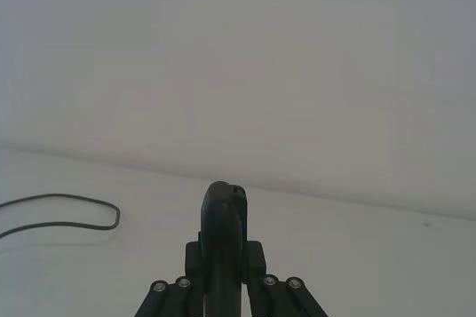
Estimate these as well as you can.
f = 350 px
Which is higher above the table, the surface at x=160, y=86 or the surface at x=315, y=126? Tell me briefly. It's the surface at x=160, y=86.
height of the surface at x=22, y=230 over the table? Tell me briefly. It's 0.0 centimeters up.
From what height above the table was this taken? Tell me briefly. It's 26.2 centimeters up.
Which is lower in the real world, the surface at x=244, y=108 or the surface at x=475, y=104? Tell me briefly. It's the surface at x=244, y=108.
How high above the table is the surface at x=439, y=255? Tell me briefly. Its height is 0.0 centimeters.
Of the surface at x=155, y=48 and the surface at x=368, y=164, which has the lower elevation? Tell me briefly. The surface at x=368, y=164 is lower.
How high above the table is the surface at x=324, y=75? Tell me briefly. It's 18.3 centimeters up.
